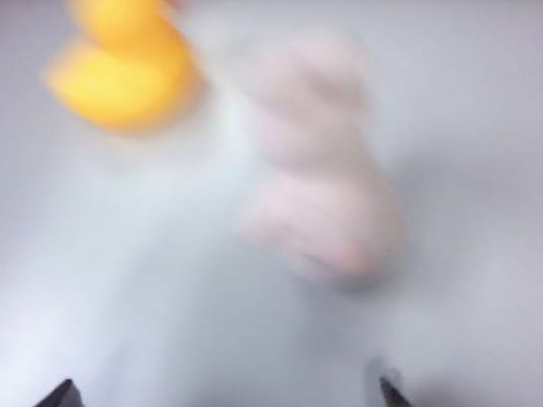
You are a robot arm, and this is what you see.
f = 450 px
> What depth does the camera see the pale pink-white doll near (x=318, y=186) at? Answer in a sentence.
The pale pink-white doll near (x=318, y=186) sits about 10.2 centimeters away.
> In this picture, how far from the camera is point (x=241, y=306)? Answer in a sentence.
Point (x=241, y=306) sits about 12.9 centimeters away.
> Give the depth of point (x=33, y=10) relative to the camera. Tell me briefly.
22.1 centimeters, roughly.
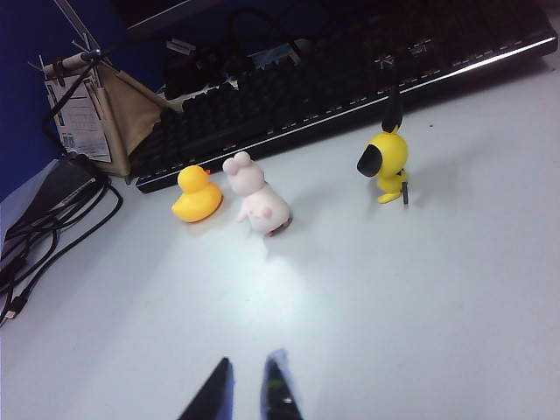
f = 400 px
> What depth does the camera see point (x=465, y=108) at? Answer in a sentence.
Point (x=465, y=108) sits about 34.0 centimeters away.
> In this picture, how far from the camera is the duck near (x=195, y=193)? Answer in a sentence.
The duck near (x=195, y=193) sits about 37.6 centimeters away.
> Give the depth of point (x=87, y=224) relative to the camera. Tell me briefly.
48.6 centimeters, roughly.
